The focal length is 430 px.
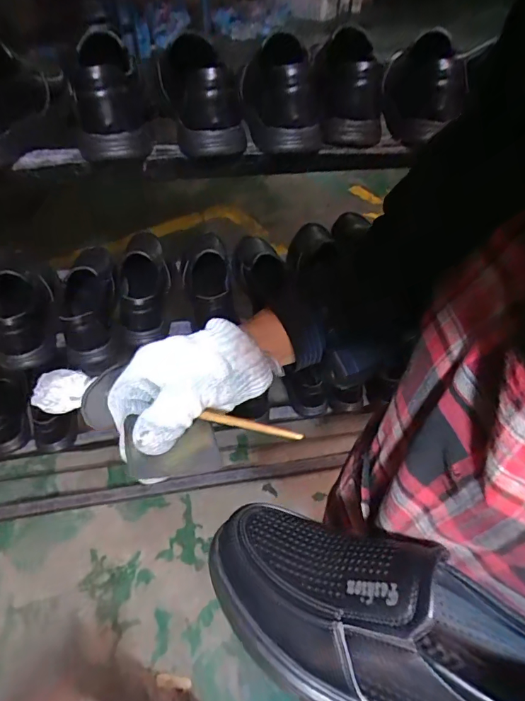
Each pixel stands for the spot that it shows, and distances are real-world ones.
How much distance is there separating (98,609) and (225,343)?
117.7cm

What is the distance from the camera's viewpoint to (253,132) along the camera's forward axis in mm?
525

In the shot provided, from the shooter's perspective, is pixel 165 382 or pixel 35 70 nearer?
pixel 165 382

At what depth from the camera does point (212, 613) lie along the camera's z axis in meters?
1.161

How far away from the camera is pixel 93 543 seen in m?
1.300

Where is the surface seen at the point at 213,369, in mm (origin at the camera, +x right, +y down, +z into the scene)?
(-34, 13, 304)

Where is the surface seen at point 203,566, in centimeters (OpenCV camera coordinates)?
(-16.7, 61.0, 122.7)

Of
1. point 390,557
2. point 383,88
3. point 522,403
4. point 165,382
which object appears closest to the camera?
point 522,403

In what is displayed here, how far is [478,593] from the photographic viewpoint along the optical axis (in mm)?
274

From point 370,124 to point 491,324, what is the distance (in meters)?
0.429

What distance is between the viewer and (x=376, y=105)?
1.770 ft

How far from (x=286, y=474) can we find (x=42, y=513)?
71.8 cm

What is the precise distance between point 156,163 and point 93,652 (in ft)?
3.853

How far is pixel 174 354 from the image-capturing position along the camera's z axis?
31.7 centimetres

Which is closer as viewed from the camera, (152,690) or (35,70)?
(35,70)

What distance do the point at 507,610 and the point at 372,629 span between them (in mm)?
86

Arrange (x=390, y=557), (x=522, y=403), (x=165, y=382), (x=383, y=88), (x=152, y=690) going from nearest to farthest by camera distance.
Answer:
1. (x=522, y=403)
2. (x=390, y=557)
3. (x=165, y=382)
4. (x=383, y=88)
5. (x=152, y=690)

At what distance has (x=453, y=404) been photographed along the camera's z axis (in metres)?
0.243

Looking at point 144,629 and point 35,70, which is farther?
point 144,629

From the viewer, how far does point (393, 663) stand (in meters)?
0.240

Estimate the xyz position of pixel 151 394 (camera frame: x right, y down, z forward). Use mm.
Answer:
(-78, 31, 306)

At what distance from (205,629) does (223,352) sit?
1.119 meters

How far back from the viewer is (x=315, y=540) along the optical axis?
30.8 centimetres
